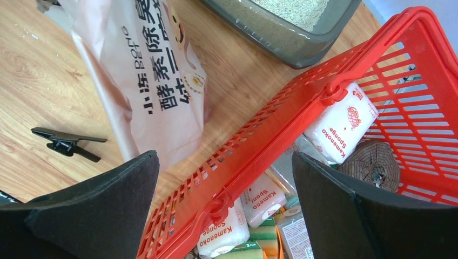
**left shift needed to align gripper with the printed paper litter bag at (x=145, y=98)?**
yes

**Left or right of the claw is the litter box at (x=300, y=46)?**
right

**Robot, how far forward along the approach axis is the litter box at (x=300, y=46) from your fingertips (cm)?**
24.9 cm

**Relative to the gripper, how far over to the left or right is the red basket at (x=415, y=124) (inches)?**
right by 11.2 in

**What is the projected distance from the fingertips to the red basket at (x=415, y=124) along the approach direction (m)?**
0.141 m

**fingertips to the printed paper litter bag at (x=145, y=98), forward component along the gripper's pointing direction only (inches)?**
2.6 in

